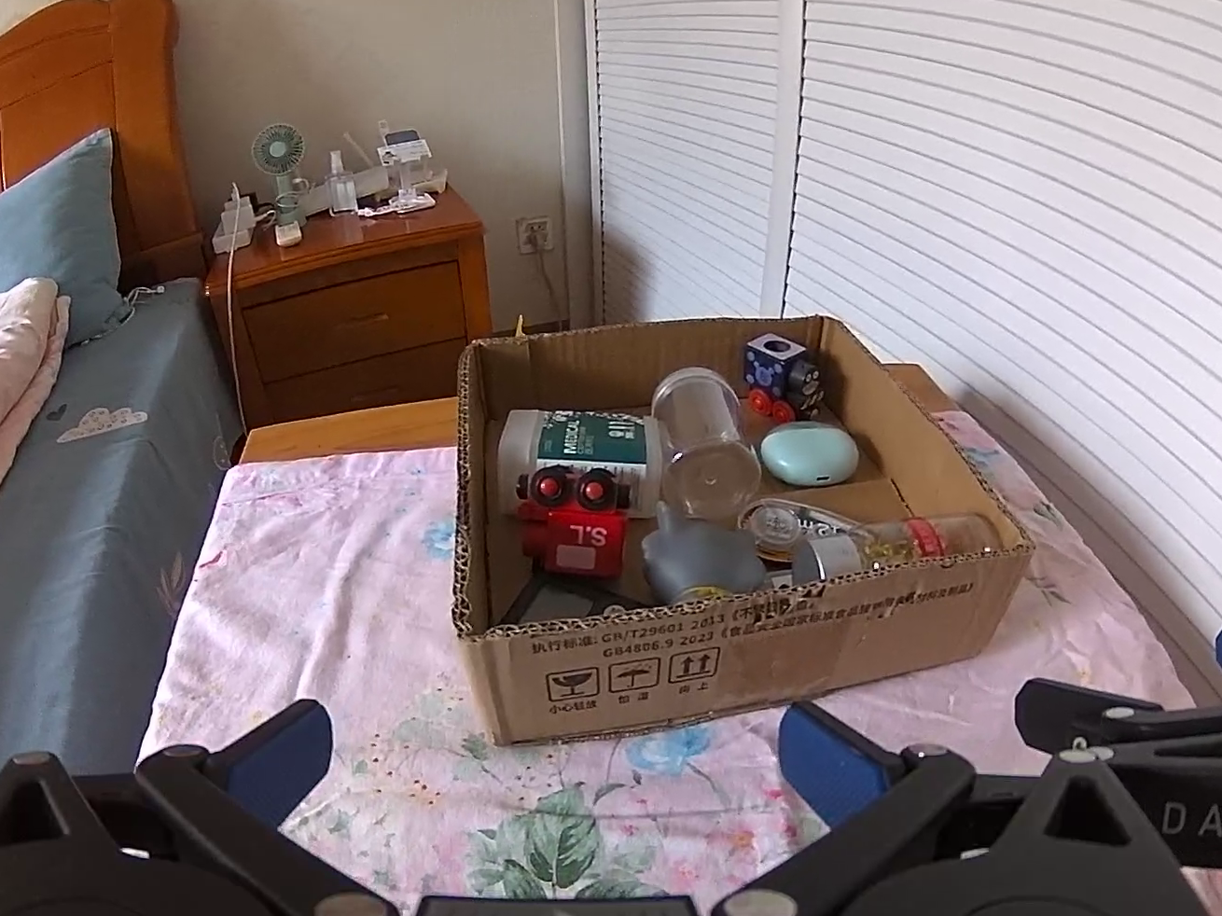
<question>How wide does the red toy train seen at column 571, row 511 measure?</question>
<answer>5.2 centimeters</answer>
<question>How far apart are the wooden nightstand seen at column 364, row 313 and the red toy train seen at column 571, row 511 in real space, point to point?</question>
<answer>93.7 centimeters</answer>
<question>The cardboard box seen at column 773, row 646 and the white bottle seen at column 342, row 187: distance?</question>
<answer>124.0 centimeters</answer>
